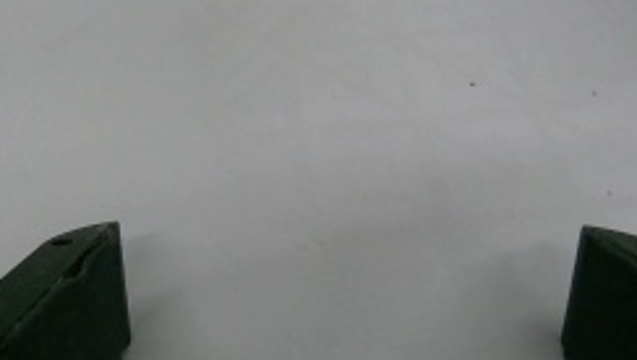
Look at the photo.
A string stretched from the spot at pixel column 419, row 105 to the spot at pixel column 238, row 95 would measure 1.6 inches.
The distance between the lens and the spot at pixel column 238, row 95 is 5.2 inches.
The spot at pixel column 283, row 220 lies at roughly 4.5 inches from the camera.
